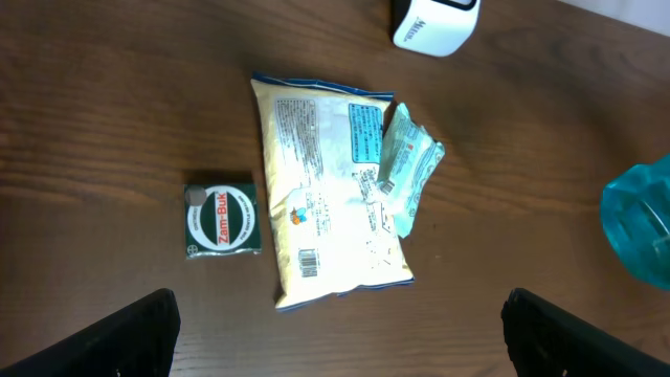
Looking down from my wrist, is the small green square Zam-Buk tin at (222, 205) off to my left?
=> Yes
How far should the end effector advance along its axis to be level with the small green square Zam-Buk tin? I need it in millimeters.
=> 187mm
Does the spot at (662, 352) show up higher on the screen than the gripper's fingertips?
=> No
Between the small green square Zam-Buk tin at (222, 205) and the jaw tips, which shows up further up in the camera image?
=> The small green square Zam-Buk tin at (222, 205)
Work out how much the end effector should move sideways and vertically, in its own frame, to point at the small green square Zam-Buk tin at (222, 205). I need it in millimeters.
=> Left by 100mm, then down by 70mm
